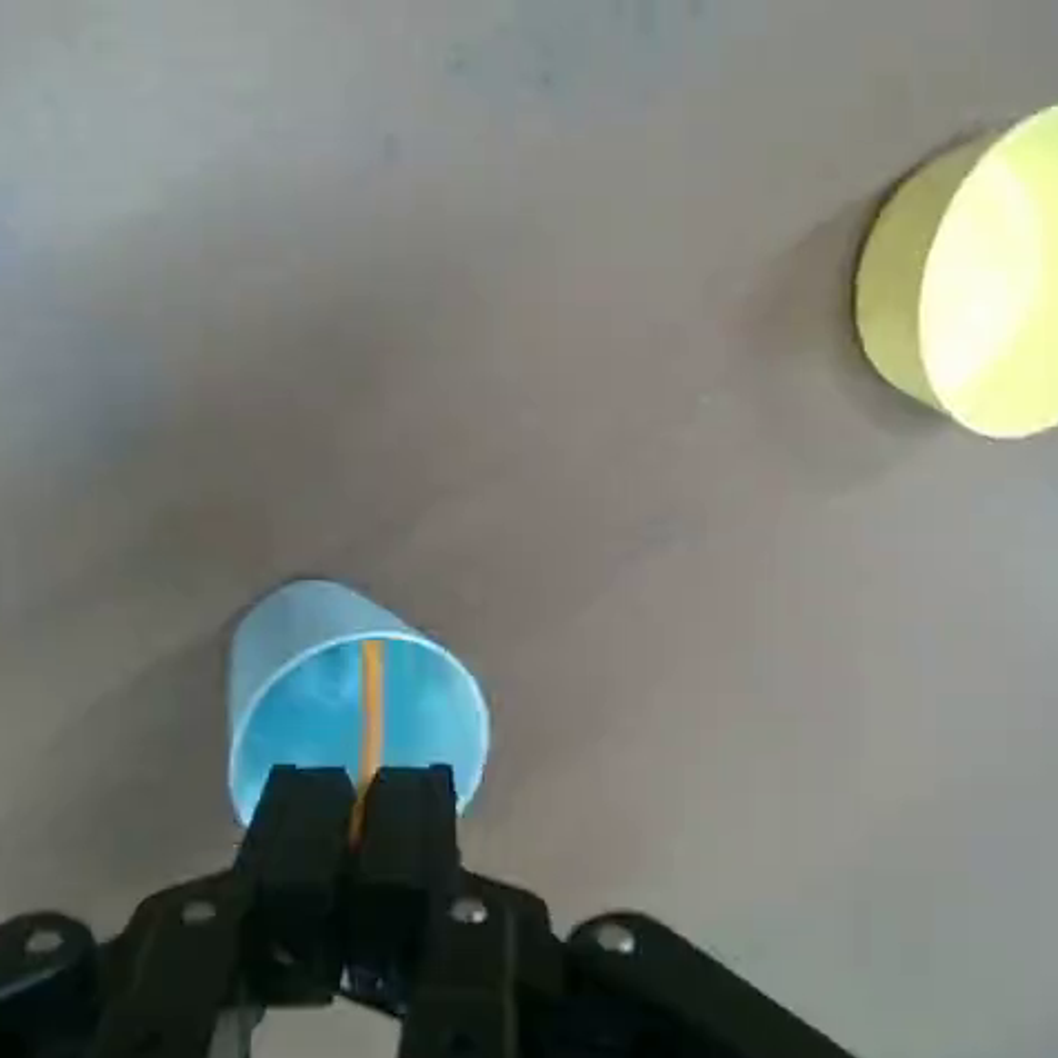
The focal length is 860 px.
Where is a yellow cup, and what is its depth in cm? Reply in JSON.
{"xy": [1003, 278], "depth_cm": 36.2}
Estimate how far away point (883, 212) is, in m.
0.334
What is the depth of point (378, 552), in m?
0.317
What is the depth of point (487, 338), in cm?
30.5
